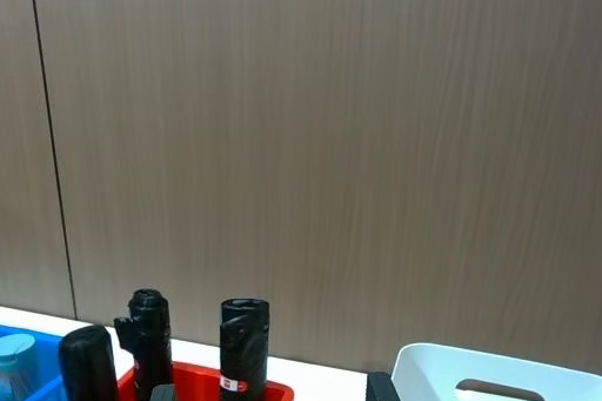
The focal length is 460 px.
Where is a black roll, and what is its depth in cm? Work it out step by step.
Position in the image: (243, 329)
Endpoints: (220, 383), (265, 383)
Apparent size = 265 − 220 = 45 px
Real size ≈ 4.2 cm
Distance = focal length × real size / apparent size = 460 × 4.2 / 45 = 42.9 cm
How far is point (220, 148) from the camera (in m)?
0.591
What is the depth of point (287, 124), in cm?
55.5
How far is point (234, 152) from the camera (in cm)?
58.6
